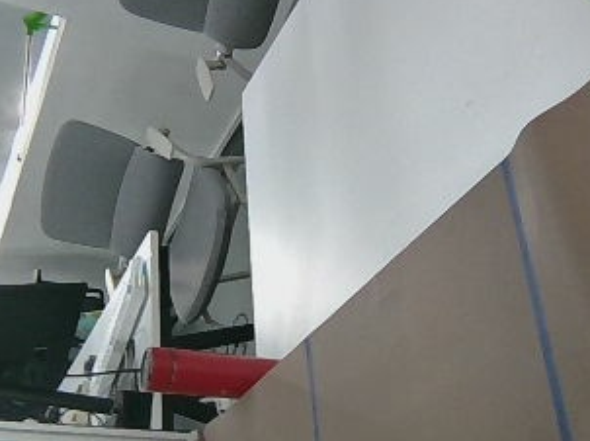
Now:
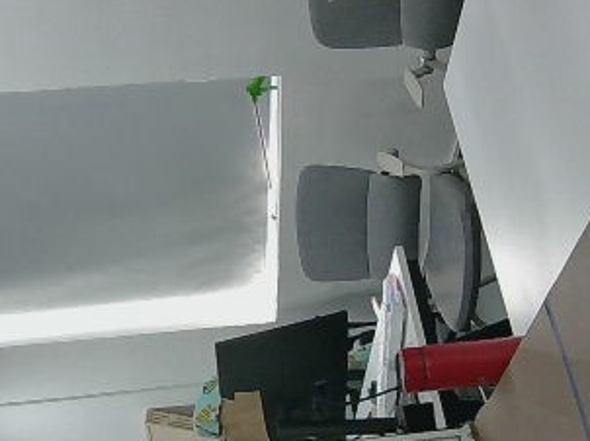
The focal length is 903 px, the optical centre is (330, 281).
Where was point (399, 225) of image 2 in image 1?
[152, 204]
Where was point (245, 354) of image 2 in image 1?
out of view
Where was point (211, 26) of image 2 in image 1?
out of view
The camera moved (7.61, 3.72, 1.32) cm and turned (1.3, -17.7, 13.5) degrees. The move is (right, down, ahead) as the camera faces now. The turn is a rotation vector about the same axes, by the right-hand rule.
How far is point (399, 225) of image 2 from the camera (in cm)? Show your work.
Match in image 1: (152, 204)
Lens distortion: small
With the camera's turn undone = (152, 204) rotated by (-1.3, 17.7, -13.5) degrees = (421, 236)
Shift in x = 421 − 399 = 22 px
Pixels from centre = 421 − 330 = 91 px
Depth = (focal length × move right − pixels from centre × move ahead) ÷ shift = (903 × 7.61 − 91 × 1.32) ÷ 22 = (6871.83 − 120.12) ÷ 22 = 6751.71 ÷ 22 = 306.9 cm
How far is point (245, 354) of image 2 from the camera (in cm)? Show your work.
Match in image 1: out of view, so can't triangulate
Depth by eye ≈ 211.6 cm
